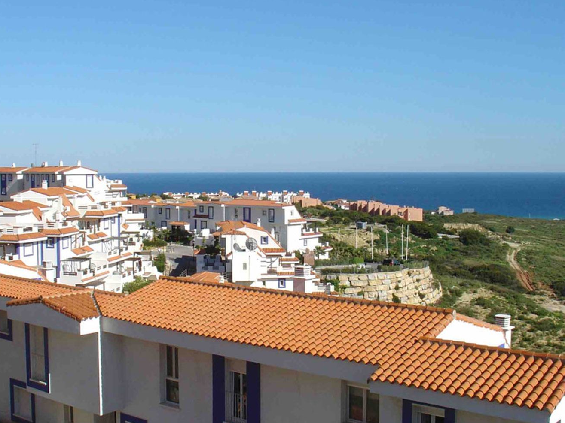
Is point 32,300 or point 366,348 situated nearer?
point 366,348

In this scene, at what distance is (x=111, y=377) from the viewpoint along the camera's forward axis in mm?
14920

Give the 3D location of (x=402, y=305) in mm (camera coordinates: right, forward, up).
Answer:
(2284, 13409, -1788)

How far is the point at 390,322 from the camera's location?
1272cm

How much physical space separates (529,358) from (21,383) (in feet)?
40.2

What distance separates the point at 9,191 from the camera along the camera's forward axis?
75742 millimetres

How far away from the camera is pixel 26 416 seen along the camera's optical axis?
17.3 meters

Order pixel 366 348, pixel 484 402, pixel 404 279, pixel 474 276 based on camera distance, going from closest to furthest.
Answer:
pixel 484 402, pixel 366 348, pixel 404 279, pixel 474 276

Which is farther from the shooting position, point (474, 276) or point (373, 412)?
point (474, 276)

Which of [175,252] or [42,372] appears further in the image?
[175,252]

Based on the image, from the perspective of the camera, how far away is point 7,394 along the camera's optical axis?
58.0ft

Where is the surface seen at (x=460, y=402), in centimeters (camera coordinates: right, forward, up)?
(253, 1006, -272)

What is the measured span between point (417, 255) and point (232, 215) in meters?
18.6

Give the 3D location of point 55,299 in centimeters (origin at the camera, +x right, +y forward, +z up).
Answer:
(-498, 1520, -194)

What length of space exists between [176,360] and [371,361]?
4.86 meters

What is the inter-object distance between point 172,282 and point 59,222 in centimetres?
3395

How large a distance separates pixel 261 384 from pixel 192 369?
1.78m

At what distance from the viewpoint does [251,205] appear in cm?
6707

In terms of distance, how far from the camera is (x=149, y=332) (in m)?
14.2

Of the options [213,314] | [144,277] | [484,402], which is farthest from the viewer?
[144,277]

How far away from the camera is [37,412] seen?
1706 cm

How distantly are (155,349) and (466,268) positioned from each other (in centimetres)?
5642

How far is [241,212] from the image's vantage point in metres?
67.8
